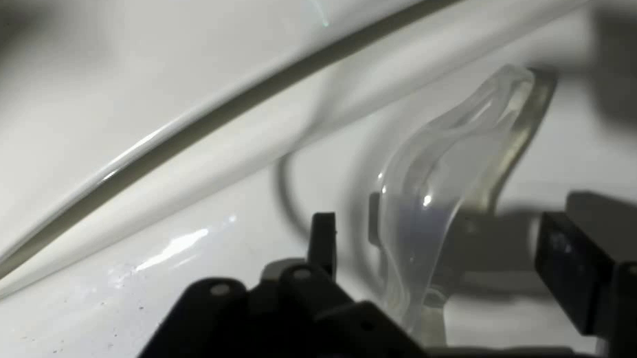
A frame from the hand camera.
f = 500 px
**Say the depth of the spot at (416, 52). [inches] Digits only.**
8.3

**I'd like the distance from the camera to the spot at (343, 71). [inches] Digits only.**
8.5

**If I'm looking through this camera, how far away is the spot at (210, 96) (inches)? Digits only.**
8.5

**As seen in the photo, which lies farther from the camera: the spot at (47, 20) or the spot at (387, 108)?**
spot at (47, 20)

